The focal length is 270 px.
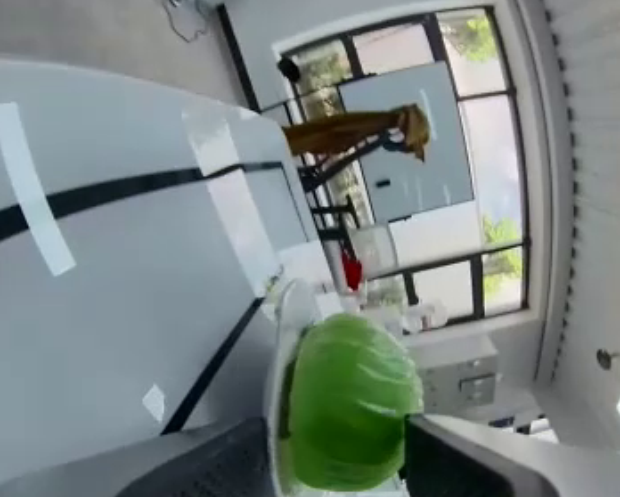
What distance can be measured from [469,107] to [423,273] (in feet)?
6.000

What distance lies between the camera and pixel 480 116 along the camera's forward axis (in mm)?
2318

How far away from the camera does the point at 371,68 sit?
2375 mm

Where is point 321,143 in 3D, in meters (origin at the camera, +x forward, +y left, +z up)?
(1.285, -0.052, 0.511)

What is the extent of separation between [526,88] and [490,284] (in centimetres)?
214.8

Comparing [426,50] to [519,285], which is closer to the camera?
[426,50]

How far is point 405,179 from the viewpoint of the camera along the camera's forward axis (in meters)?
2.063

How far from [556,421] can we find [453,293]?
87.40 inches

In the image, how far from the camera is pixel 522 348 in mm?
2668

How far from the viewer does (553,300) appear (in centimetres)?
232.7

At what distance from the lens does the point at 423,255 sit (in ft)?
9.449

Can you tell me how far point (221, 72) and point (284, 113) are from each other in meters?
0.642

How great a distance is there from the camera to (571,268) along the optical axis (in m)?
2.180

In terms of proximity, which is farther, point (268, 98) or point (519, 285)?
point (519, 285)

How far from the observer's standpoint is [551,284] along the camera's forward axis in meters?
2.328

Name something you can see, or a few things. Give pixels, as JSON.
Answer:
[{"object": "vegetable", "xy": [344, 403]}]

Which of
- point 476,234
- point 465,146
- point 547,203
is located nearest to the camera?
point 465,146

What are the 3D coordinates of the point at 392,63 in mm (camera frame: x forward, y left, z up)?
(2321, -758, 1806)
